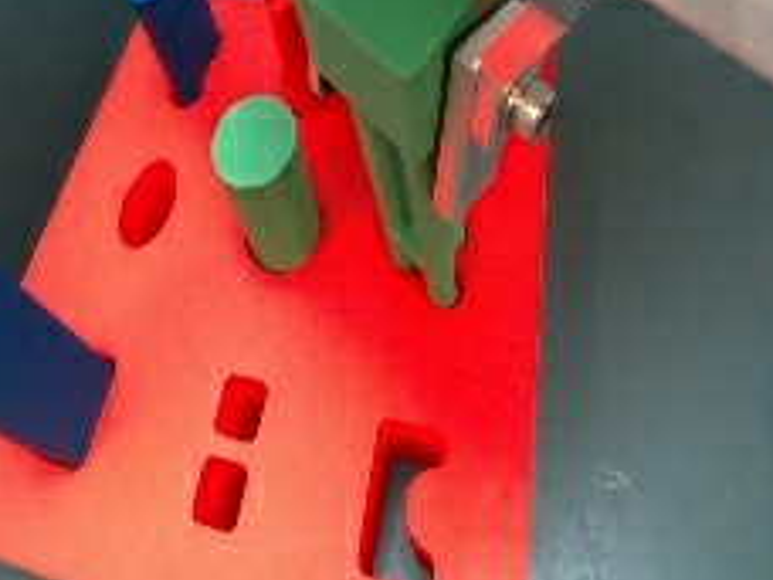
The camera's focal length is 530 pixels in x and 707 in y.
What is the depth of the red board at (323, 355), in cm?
22.8
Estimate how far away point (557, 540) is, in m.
0.223
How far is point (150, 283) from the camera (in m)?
0.234
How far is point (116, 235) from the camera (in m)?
0.247
